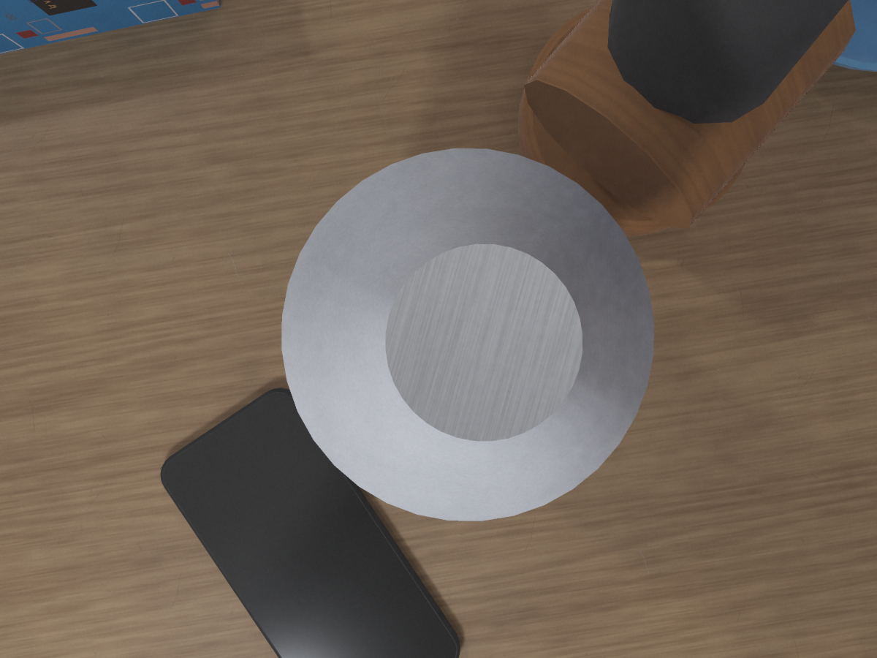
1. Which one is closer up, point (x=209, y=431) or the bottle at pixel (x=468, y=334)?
bottle at pixel (x=468, y=334)
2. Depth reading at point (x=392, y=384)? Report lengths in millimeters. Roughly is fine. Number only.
171
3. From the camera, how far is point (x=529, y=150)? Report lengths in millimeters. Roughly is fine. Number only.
421
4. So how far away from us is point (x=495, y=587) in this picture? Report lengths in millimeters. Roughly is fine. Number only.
454
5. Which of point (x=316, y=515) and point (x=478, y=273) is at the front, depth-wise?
point (x=478, y=273)
